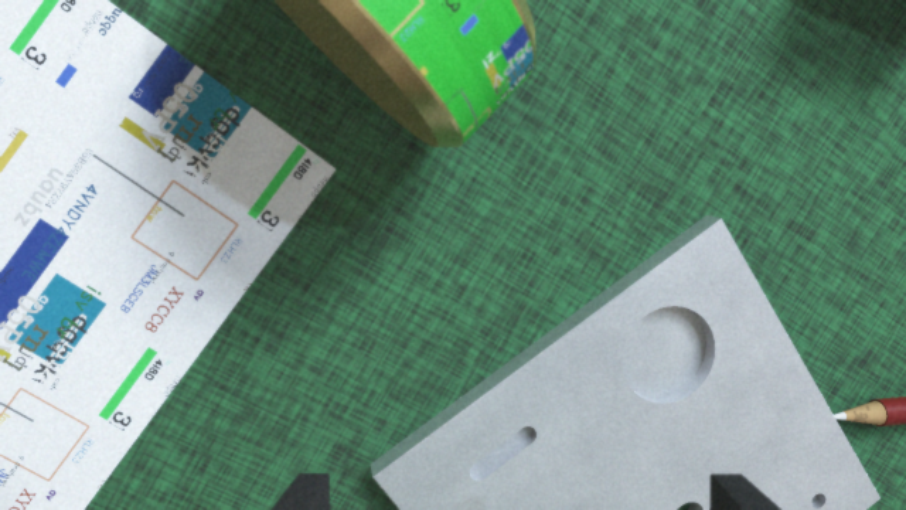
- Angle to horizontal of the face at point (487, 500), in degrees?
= 0
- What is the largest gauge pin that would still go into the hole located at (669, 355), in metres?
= 0.036
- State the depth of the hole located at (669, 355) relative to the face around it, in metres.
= 0.006
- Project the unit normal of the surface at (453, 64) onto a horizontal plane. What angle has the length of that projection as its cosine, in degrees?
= 54
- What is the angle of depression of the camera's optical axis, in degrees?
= 75
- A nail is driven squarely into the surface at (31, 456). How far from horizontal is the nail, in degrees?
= 90
